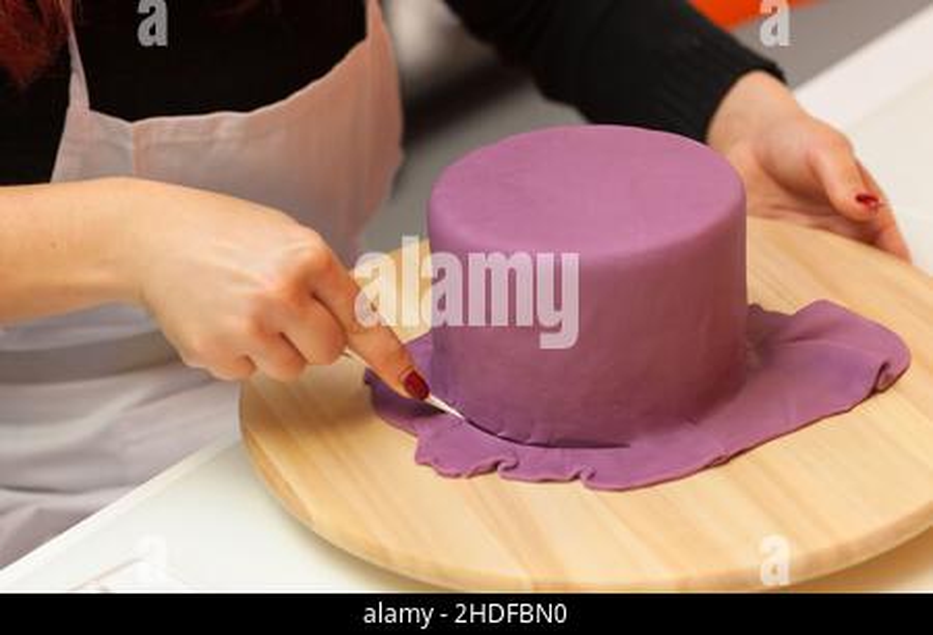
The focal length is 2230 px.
Prompt: Is the point at (625, 86) farther from the camera than the point at (513, 314), or is it the other way around?
Response: The point at (625, 86).

Prompt: Estimate the distance that separates the point at (463, 239) and the purple fondant cake at (631, 318).
Response: About 9.5 cm.

Prompt: What depth would a depth sensor at the camera report for the purple fondant cake at (631, 318)?
Response: About 111.9 cm.

Prompt: Are the camera and the point at (463, 239) separated by more than 200 cm? (yes/no)
Response: No.

Prompt: From this vantage point, how far off is the point at (262, 330)?
Response: About 113.7 cm.

Prompt: In the actual world, the point at (625, 86) is how far from the point at (513, 314)?
Response: About 48.2 cm.

